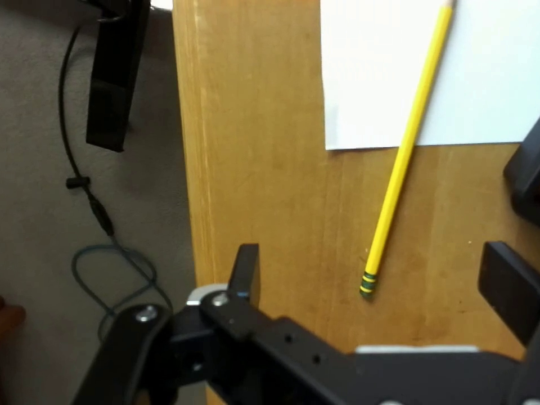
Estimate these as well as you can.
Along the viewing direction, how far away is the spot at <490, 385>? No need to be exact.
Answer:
8 centimetres.
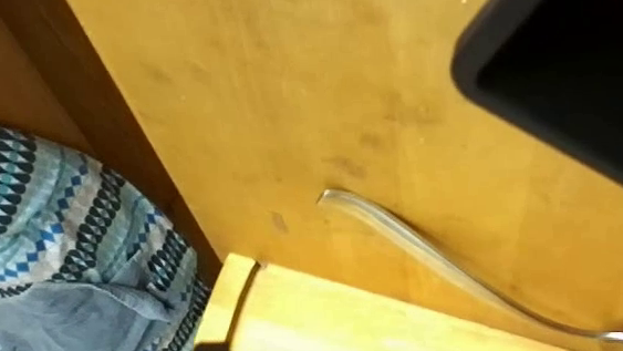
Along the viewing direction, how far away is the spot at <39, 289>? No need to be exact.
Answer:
157 centimetres.
